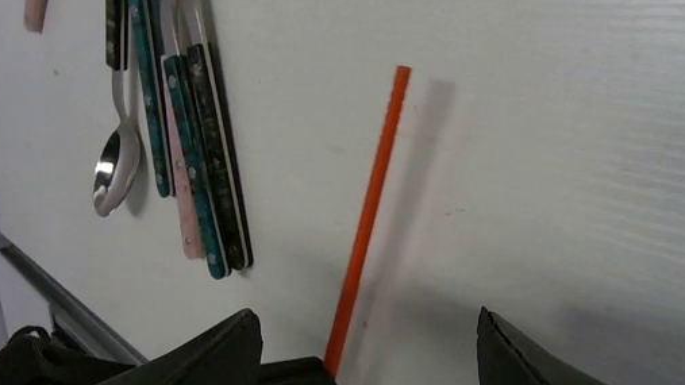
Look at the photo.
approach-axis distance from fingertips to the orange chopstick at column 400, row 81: 90 millimeters
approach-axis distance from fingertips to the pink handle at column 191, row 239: 126 millimeters
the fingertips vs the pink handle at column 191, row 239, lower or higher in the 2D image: lower
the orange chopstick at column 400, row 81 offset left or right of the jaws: 9 millimeters to the right
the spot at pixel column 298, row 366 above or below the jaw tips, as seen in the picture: below
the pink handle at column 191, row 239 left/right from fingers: 113 millimeters to the left
